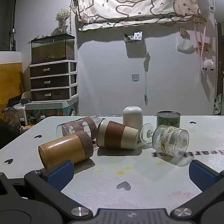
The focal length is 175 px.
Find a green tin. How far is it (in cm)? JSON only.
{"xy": [168, 118], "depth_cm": 49.3}
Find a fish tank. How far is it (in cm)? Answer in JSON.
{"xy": [52, 50], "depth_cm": 110.6}
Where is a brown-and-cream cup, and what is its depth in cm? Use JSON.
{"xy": [116, 134], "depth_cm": 45.5}
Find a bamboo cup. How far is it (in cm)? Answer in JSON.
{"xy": [65, 150], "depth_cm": 36.5}
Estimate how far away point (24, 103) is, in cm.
116.7
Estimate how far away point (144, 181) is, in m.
0.347
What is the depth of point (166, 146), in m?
0.416
